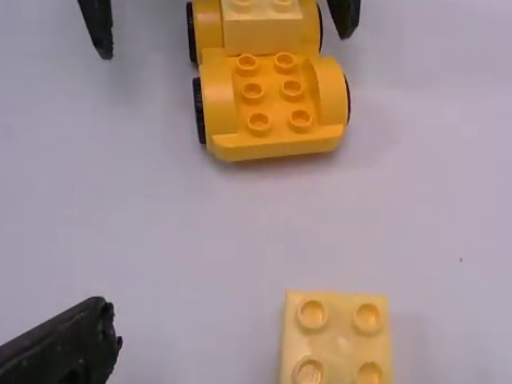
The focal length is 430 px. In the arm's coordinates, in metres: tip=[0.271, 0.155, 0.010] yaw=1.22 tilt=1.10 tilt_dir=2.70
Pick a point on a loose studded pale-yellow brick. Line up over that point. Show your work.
Loose studded pale-yellow brick: at (340, 360)
Spot straight below the gripper: (304, 355)
Offset right in the image ~ 0.010 m
Offset up in the image ~ -0.002 m
Image right, in the arm's axes = (cos(yaw), sin(yaw)) = (cos(1.22), sin(1.22)) = (0.344, 0.939)
Image up, in the arm's axes = (-sin(yaw), cos(yaw)) = (-0.939, 0.344)
Move = offset right * image right + offset up * image up = 0.010 * (0.344, 0.939) + (-0.002) * (-0.939, 0.344) = (0.005, 0.009) m
Target = tip + move = (0.271, 0.155) + (0.005, 0.009) = (0.276, 0.164) m
Distance to move = sqrt(0.005**2 + 0.009**2) = 0.010 m
Lined up already (within 0.02 m)? 0.010 < 0.02, so yes
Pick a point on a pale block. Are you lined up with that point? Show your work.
Pale block: at (262, 26)
Spot straight below the gripper: (304, 355)
Offset right in the image ~ -0.022 m
Offset up in the image ~ 0.120 m
Image right, in the arm's axes = (cos(yaw), sin(yaw)) = (cos(1.22), sin(1.22)) = (0.344, 0.939)
Image up, in the arm's axes = (-sin(yaw), cos(yaw)) = (-0.939, 0.344)
Move = offset right * image right + offset up * image up = -0.022 * (0.344, 0.939) + 0.120 * (-0.939, 0.344) = (-0.120, 0.021) m
Target = tip + move = (0.271, 0.155) + (-0.120, 0.021) = (0.151, 0.176) m
Distance to move = sqrt((-0.120)**2 + 0.021**2) = 0.122 m
Lined up (within 0.02 m)? 0.122 >= 0.02, so no
